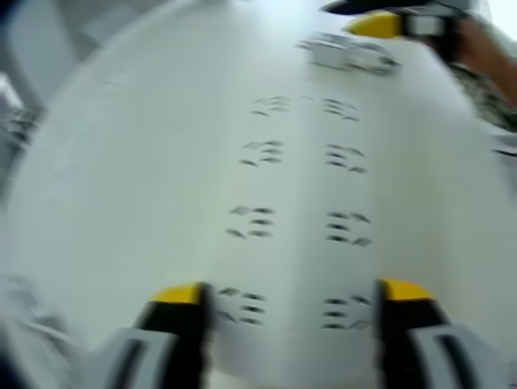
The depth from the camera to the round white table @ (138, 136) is 198 millimetres.
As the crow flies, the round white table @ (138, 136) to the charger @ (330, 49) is 231 millimetres.
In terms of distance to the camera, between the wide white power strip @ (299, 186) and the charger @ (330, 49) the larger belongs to the charger.
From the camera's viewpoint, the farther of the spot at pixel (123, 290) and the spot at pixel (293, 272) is the spot at pixel (123, 290).
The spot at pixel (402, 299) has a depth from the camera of 70 millimetres.
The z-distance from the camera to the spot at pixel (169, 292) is 91 millimetres.
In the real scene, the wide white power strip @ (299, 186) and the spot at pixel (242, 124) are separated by 97 millimetres, point to point.
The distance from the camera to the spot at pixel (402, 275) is 106 millimetres.
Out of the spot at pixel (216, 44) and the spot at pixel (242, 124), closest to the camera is the spot at pixel (242, 124).
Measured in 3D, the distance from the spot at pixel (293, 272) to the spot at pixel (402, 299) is 53 millimetres.
